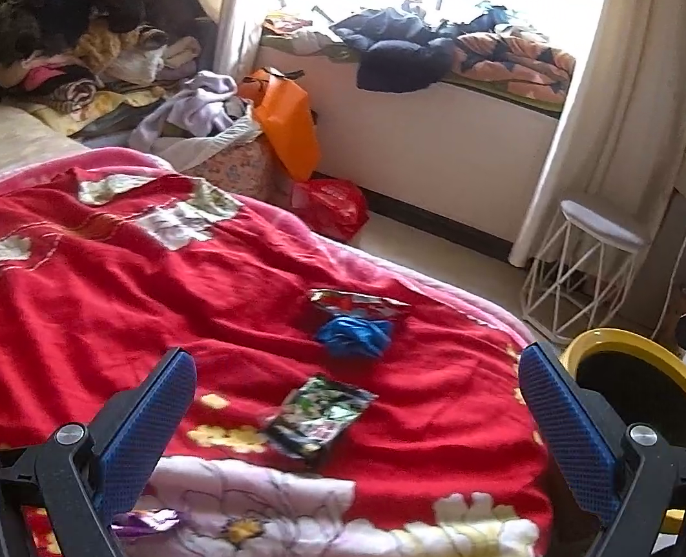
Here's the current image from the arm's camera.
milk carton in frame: No.
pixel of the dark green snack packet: 320,415
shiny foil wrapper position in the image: 359,302
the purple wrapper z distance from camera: 7 in.
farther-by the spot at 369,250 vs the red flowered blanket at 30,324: 50 in.
